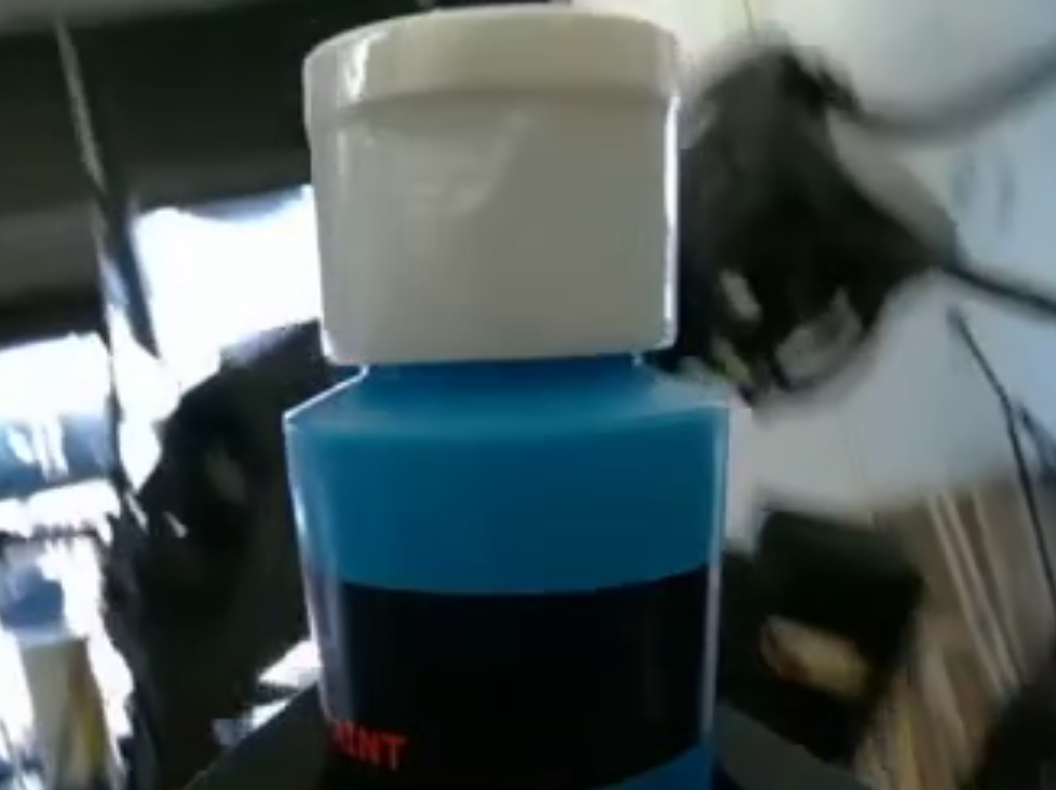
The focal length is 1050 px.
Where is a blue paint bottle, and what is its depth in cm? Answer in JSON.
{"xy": [506, 464], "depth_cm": 7.1}
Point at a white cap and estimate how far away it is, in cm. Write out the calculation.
Location: (493, 114)
Endpoints: (314, 189), (671, 178)
Size in the image = sqrt((671 - 314)^2 + (189 - 178)^2) = 357 px
Physical size: about 2.6 cm
Depth = focal length * physical size / size in the image = 1050 * 2.6 / 357 = 7.6 cm
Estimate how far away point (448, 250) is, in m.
0.073
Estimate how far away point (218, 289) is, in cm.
337.0
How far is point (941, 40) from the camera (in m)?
3.272
